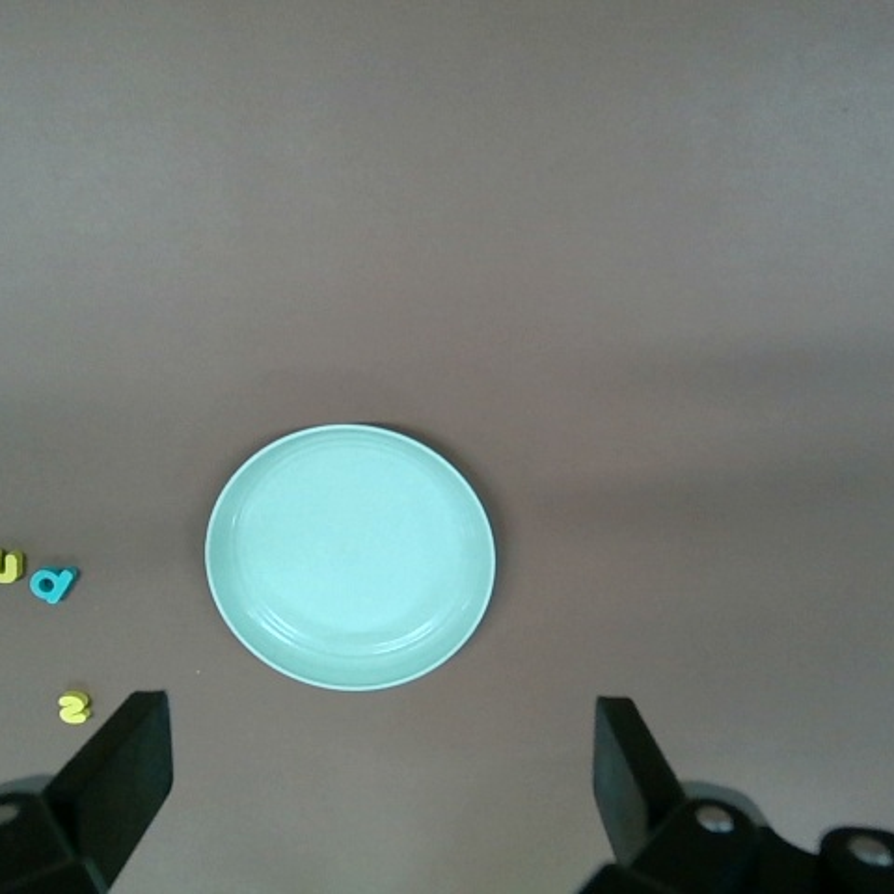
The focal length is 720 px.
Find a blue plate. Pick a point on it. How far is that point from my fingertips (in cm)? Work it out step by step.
Where the fingertips would meet: pixel (389, 712), depth ≈ 16.4 cm
Blue plate: pixel (351, 541), depth ≈ 51.1 cm
Forward = object depth - fingertip depth = 51.1 - 16.4 = 34.7 cm
Right of the fingertips ≈ -5.0 cm
Down from the fingertips ≈ 0.5 cm
Distance = √(forward² + right² + down²) = √(34.7² + (-5.0)² + 0.5²) = 35.1 cm
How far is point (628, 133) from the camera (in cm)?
43.7
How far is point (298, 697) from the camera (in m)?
0.55
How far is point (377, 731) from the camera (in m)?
0.56
